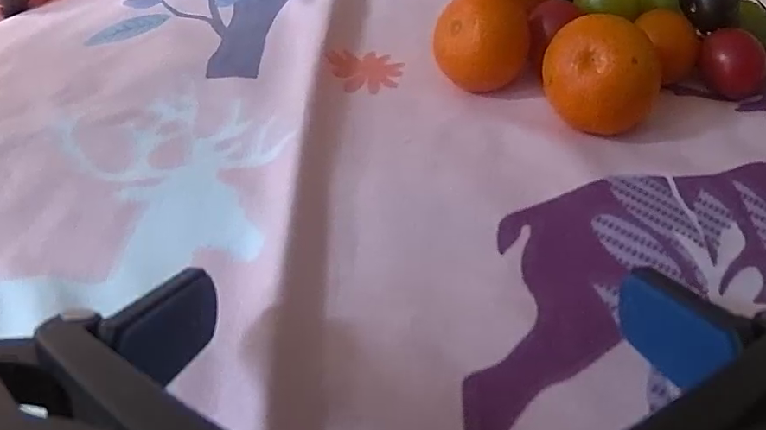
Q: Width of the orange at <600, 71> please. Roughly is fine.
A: 4cm.
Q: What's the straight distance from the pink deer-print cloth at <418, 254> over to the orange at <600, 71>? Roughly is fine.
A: 8cm.
